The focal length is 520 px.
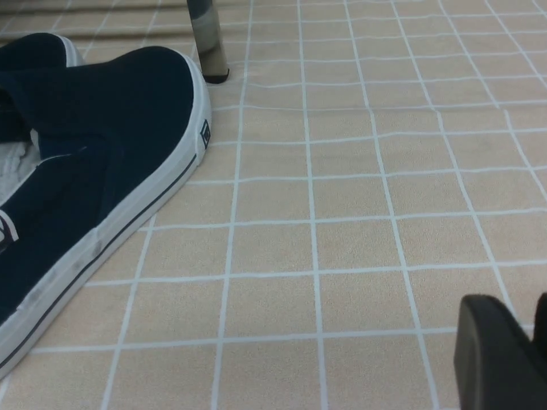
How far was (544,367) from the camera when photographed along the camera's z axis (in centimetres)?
8.3

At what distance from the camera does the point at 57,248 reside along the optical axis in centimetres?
25.6

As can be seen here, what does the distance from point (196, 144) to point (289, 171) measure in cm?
6.3

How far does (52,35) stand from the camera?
0.389m

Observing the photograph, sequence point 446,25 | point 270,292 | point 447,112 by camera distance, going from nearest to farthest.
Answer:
point 270,292 < point 447,112 < point 446,25

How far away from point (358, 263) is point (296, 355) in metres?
0.065

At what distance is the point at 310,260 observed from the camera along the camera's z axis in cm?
28.6

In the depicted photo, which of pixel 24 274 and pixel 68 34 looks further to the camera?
pixel 68 34

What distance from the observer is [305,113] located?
389 mm

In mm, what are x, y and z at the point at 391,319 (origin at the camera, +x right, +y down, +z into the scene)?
(59, 57, 255)

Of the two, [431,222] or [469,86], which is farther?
[469,86]

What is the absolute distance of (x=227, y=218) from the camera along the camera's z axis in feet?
1.029

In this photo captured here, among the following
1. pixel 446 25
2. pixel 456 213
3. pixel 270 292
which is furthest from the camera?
pixel 446 25

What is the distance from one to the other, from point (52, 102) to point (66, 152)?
28 mm

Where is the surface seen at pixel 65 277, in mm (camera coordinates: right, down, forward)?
(-104, 36, 264)

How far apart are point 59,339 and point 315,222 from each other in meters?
0.149

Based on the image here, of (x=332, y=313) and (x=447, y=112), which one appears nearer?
(x=332, y=313)

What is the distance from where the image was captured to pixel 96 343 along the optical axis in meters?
0.257

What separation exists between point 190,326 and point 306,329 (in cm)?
5.8

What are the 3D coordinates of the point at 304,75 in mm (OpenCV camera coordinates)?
(26, -108, 429)

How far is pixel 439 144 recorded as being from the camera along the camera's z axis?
0.351 m

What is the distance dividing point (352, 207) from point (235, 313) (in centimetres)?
9.9

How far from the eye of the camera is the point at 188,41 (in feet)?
1.578
